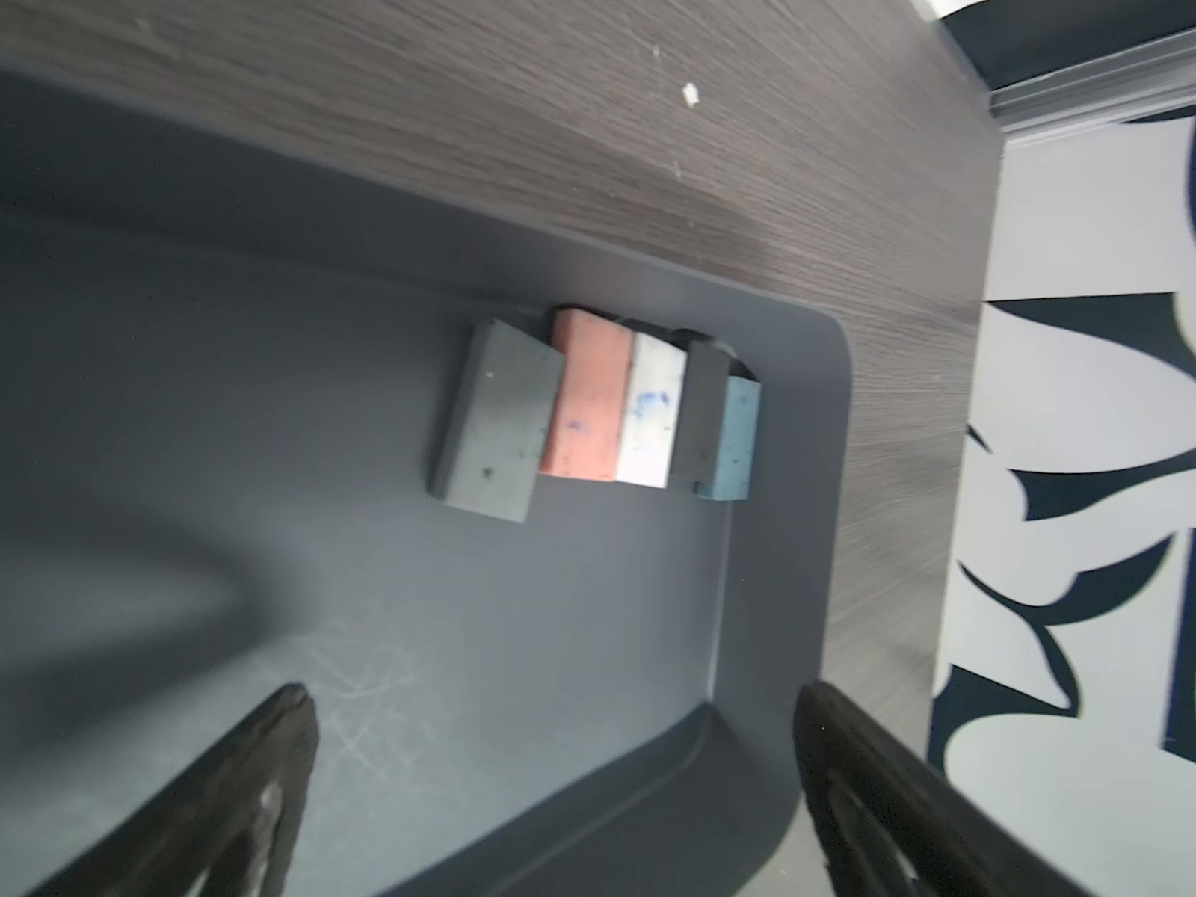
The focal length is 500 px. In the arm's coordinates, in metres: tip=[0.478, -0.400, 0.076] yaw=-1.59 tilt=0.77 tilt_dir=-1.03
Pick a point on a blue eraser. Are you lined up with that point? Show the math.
Blue eraser: pixel (729, 487)
Going straight down, the gripper lands at: (431, 623)
Gap right in the image ≈ 0.118 m
Gap up in the image ≈ 0.021 m
Image right, in the arm's axes = (cos(yaw), sin(yaw)) = (cos(-1.59), sin(-1.59)) = (-0.019, -1.000)
Image up, in the arm's axes = (-sin(yaw), cos(yaw)) = (1.000, -0.019)
Move = gap right · image right + gap up · image up = 0.118 · (-0.019, -1.000) + 0.021 · (1.000, -0.019) = (0.019, -0.118) m
Goal = tip + move = (0.478, -0.400) + (0.019, -0.118) = (0.497, -0.518) m
Length of the move = √(0.019² + (-0.118)²) = 0.120 m
Lined up (within 0.02 m)? 0.120 ≥ 0.02, so no
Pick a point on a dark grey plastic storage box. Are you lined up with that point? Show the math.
Dark grey plastic storage box: pixel (146, 325)
Going straight down, the gripper lands at: (431, 623)
Gap right in the image ≈ -0.055 m
Gap up in the image ≈ 0.068 m
Image right, in the arm's axes = (cos(yaw), sin(yaw)) = (cos(-1.59), sin(-1.59)) = (-0.019, -1.000)
Image up, in the arm's axes = (-sin(yaw), cos(yaw)) = (1.000, -0.019)
Move = gap right · image right + gap up · image up = -0.055 · (-0.019, -1.000) + 0.068 · (1.000, -0.019) = (0.069, 0.054) m
Goal = tip + move = (0.478, -0.400) + (0.069, 0.054) = (0.547, -0.346) m
Length of the move = √(0.069² + 0.054²) = 0.088 m
Lined up (within 0.02 m)? 0.088 ≥ 0.02, so no
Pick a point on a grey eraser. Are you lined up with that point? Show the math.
Grey eraser: pixel (484, 478)
Going straight down, the gripper lands at: (431, 623)
Gap right in the image ≈ 0.009 m
Gap up in the image ≈ 0.036 m
Image right, in the arm's axes = (cos(yaw), sin(yaw)) = (cos(-1.59), sin(-1.59)) = (-0.019, -1.000)
Image up, in the arm's axes = (-sin(yaw), cos(yaw)) = (1.000, -0.019)
Move = gap right · image right + gap up · image up = 0.009 · (-0.019, -1.000) + 0.036 · (1.000, -0.019) = (0.036, -0.010) m
Goal = tip + move = (0.478, -0.400) + (0.036, -0.010) = (0.514, -0.410) m
Length of the move = √(0.036² + (-0.010)²) = 0.037 m
Lined up (within 0.02 m)? 0.037 ≥ 0.02, so no
